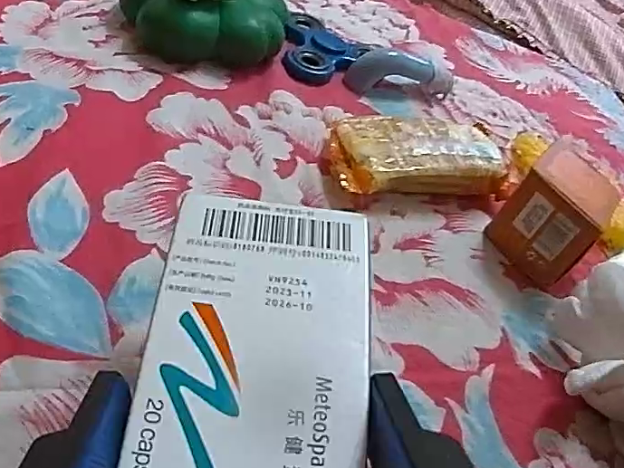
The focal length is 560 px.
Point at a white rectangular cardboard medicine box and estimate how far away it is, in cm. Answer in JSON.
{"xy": [240, 463], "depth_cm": 10.0}
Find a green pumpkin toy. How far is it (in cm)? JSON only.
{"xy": [190, 13], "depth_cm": 26.4}
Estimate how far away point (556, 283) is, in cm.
24.2
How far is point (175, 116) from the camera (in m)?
0.25
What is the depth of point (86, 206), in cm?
20.0
